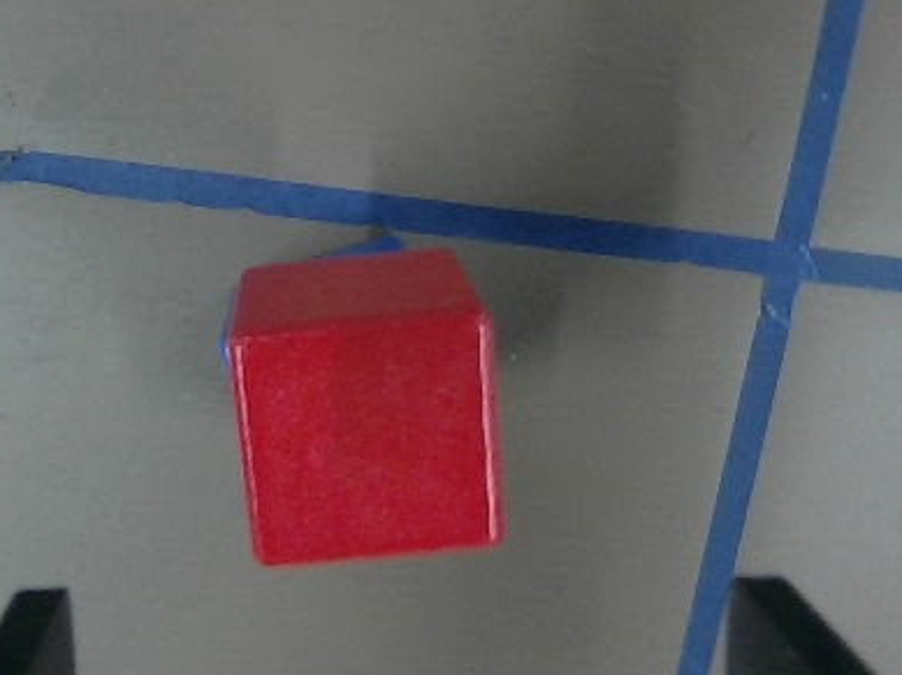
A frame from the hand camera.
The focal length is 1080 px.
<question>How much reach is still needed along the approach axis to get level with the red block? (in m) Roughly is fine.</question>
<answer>0.05 metres.</answer>
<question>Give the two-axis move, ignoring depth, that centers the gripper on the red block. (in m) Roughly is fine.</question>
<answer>Left: 0.00 metres, then up: 0.03 metres.</answer>
